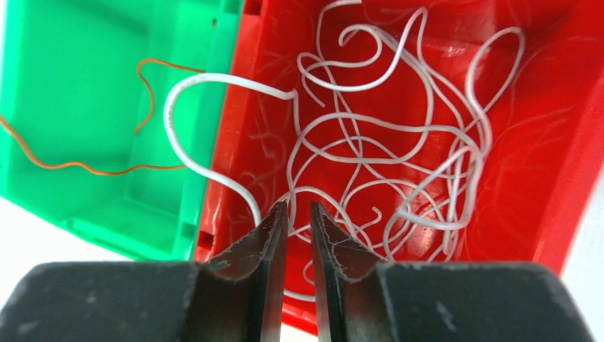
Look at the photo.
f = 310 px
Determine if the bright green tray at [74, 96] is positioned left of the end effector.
yes

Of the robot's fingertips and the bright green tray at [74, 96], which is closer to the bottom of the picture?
the robot's fingertips

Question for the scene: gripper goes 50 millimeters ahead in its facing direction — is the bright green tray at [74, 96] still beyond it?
yes

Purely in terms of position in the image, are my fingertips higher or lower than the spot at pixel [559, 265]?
higher

